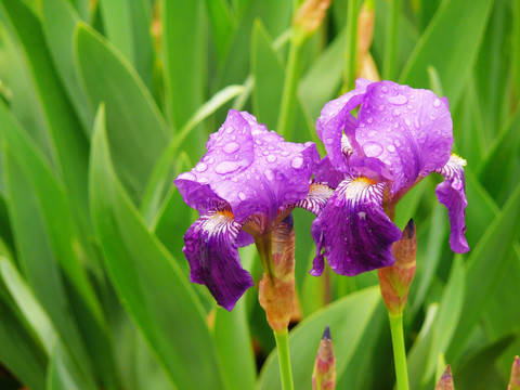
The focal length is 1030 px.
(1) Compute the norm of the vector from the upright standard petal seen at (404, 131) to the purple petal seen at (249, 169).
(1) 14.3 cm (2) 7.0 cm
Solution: 2
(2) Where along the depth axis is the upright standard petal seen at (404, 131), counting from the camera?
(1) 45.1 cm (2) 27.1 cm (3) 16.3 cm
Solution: 1
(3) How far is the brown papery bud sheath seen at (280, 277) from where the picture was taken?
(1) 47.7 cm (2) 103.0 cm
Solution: 1
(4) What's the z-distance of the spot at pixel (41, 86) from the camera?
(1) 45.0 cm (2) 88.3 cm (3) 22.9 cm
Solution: 2
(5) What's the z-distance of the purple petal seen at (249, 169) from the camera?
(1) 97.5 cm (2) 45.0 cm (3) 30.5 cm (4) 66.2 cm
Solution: 2
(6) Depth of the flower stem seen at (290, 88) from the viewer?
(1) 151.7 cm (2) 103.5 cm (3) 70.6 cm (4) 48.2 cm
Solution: 3
